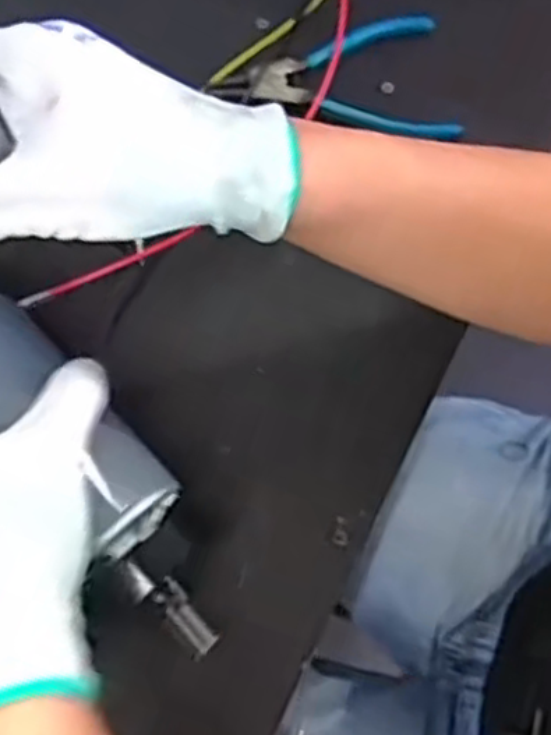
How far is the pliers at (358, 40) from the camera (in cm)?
51.9
